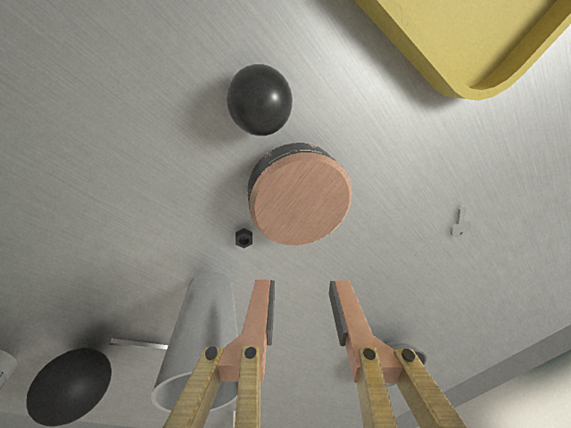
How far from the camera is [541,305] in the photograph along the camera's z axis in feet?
1.43

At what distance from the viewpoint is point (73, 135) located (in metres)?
0.17

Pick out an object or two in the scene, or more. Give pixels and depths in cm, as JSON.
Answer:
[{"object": "cup", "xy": [197, 333], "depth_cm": 18.8}, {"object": "ball", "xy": [260, 100], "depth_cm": 13.8}, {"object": "hex key", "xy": [138, 343], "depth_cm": 28.5}, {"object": "nut", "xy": [244, 242], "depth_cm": 23.7}, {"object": "can", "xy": [298, 194], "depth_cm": 18.4}]

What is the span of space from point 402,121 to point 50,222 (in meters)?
0.30

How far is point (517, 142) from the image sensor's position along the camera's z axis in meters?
0.24

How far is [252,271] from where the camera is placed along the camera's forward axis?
26.4 cm

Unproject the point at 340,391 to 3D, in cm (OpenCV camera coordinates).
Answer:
(10.9, 35.3, 47.5)

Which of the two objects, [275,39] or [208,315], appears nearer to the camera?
[275,39]

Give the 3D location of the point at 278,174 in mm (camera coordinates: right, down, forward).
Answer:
(-5, -29, 172)

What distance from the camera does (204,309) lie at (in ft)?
0.69

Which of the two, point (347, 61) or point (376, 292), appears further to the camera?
point (376, 292)

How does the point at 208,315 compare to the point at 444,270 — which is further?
the point at 444,270

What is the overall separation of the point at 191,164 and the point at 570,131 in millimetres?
371

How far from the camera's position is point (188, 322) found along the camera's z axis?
0.20m

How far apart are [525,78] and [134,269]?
0.39m

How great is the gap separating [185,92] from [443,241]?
31.7cm

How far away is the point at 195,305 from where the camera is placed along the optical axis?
0.21 metres

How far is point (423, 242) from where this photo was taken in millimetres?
290
